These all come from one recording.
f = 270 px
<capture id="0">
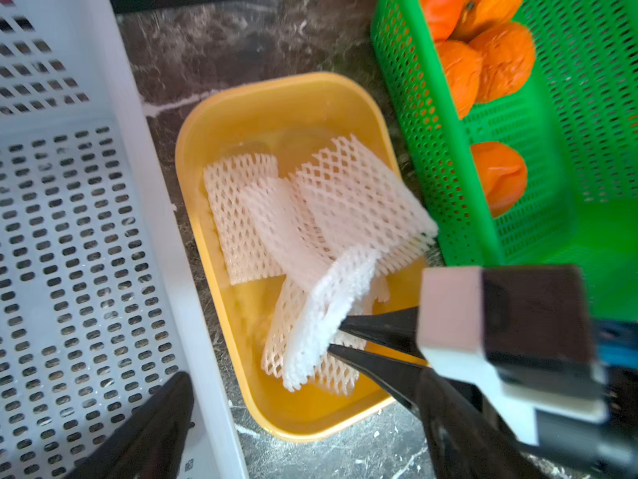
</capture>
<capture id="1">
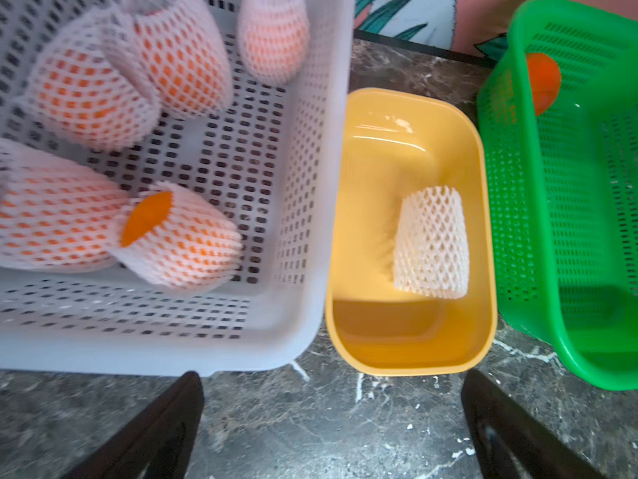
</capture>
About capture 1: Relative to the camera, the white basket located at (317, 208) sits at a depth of 7.4 inches.
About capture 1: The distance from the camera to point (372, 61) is 13.4 inches.
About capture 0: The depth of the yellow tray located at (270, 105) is 8.4 inches.
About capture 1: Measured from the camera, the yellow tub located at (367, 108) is 10.7 inches away.
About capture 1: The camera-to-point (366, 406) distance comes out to 10.8 inches.
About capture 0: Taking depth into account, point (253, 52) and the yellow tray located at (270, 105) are 3.4 inches apart.
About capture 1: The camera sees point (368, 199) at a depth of 12.0 inches.
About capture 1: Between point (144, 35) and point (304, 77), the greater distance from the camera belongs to point (304, 77).
